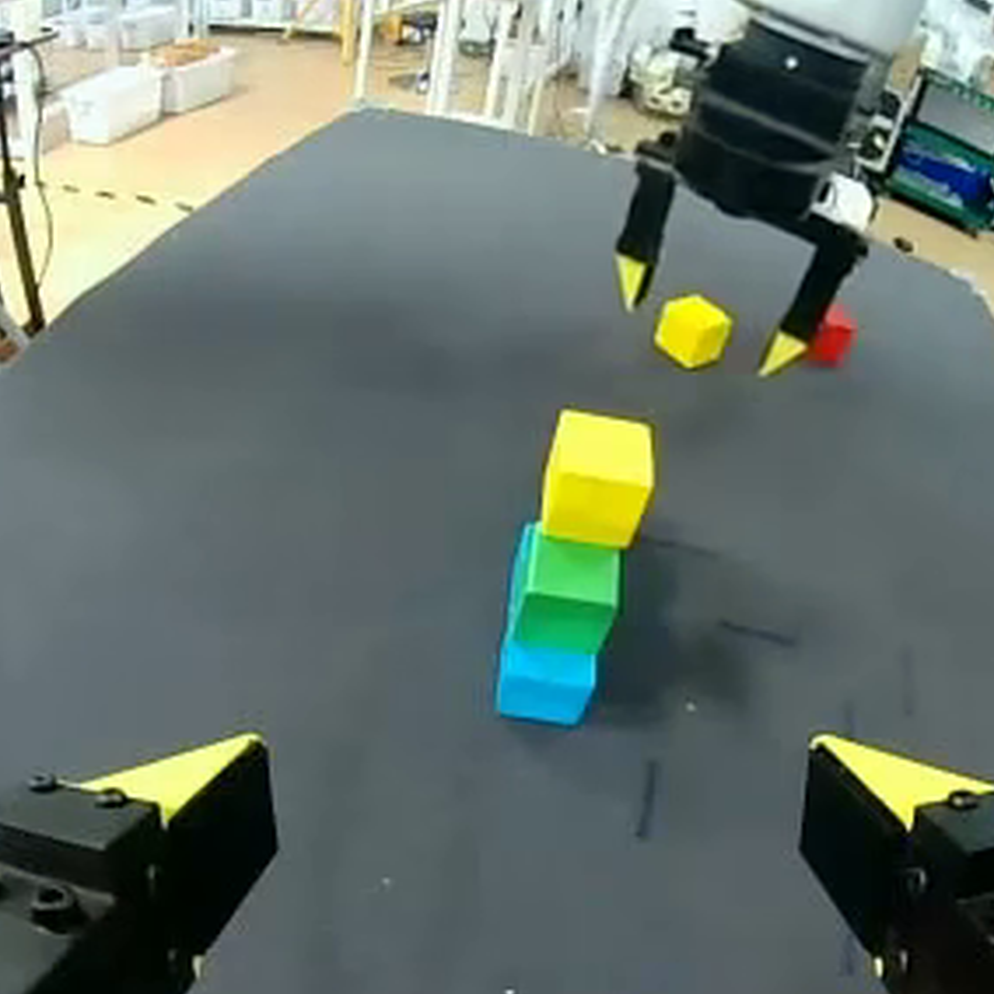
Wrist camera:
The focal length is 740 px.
width of the yellow cube near (x=600, y=460)? [millimetres]
Answer: Approximately 32mm.
Looking at this photo, what's the depth of the yellow cube near (x=600, y=460)? [millimetres]
Answer: Approximately 231mm.
Quick one: depth of the blue cube near (x=547, y=687)? [millimetres]
Answer: Approximately 245mm.
The yellow cube near (x=600, y=460) to the green cube near (x=561, y=582), how far? [millimetres]
Answer: Approximately 40mm.
Give the depth of the green cube near (x=561, y=582) relative to the camera. [millimetres]
Answer: Approximately 233mm.
